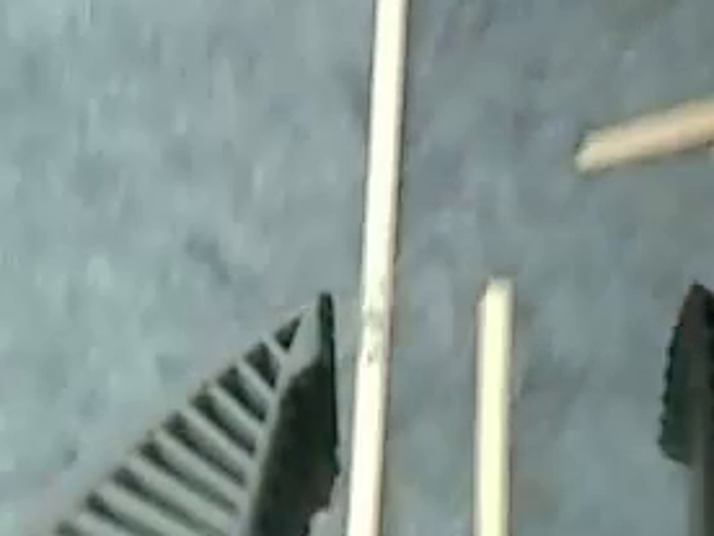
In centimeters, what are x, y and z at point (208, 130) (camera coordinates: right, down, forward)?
(-3.2, -2.9, 25.1)

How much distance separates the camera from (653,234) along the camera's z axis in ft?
0.818

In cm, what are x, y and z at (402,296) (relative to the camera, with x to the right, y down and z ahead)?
(1.0, 0.6, 25.2)

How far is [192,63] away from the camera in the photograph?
0.823ft

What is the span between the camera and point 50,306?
10.02 inches

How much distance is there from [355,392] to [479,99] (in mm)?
68

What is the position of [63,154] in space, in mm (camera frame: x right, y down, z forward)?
(-63, -24, 253)

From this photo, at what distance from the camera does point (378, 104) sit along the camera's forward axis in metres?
0.248

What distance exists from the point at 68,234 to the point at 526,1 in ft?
0.362

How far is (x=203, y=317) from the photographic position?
0.253 metres

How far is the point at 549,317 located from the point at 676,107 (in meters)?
0.053

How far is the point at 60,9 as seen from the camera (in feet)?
0.825

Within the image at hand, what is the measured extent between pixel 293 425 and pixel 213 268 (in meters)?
0.146

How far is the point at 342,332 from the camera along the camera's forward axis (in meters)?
0.253

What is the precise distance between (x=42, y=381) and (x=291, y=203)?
6.4cm

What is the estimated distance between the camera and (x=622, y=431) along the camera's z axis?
9.92 inches

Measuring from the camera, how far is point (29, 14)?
0.825 ft

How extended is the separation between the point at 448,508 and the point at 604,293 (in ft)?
0.184
